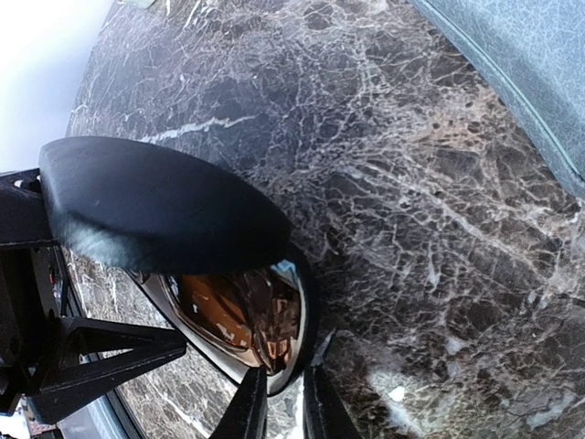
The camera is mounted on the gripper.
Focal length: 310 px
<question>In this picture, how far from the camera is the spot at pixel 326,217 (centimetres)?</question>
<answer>about 10.8 cm</answer>
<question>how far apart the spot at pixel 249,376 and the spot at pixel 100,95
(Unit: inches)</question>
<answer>about 15.5 in</answer>
